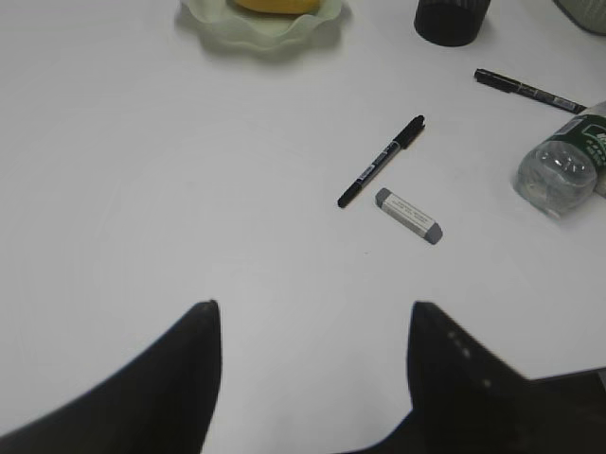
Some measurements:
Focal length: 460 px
Estimate the real-world distance between point <587, 254> and point <250, 58>. Say it as you would aloud. Thirty-nine centimetres.
farther from camera: point <234, 22> than point <481, 346>? Yes.
Let me know the depth of point <433, 409>. Say it as you would aloud. Ten centimetres.
Now find how far point <234, 22> is from point <481, 346>. Say it as you would aloud. Forty-seven centimetres.
Need the farther of point <250, 58> and point <522, 397> from the camera. Point <250, 58>.
Please tell me the depth of point <587, 254> as seen from the camera. Say it as you would aloud. Forty centimetres.
What's the distance from my viewpoint to point <123, 308>? Say it as you would aloud. Thirty-five centimetres.
